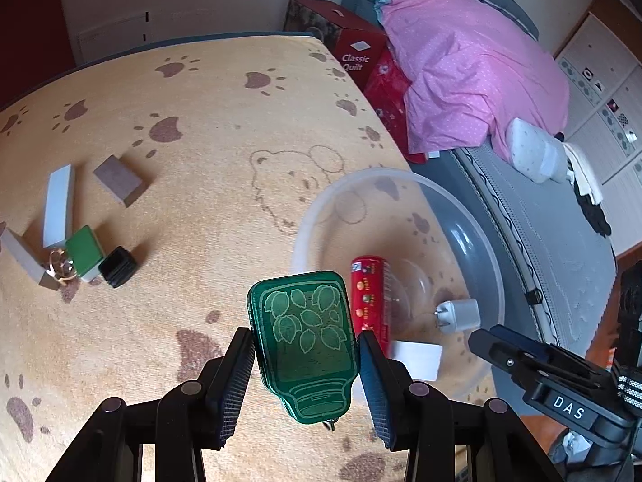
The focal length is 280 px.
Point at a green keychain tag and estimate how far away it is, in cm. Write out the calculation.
Location: (301, 326)
Opposite edges: (257, 357), (354, 339)
Size in pixels = √((354 - 257)² + (357 - 339)²) = 99 px
Physical size ≈ 4.1 cm
Distance from the camera = focal length × physical size / size in pixels = 280 × 4.1 / 99 = 11.6 cm
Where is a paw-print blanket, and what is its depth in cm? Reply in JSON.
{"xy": [236, 130], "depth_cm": 27.1}
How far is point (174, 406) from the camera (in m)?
0.067
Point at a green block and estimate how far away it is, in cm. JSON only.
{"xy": [83, 247], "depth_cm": 17.8}
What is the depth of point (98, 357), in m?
0.171
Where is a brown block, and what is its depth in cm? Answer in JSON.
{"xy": [116, 177], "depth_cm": 20.9}
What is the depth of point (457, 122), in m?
0.865
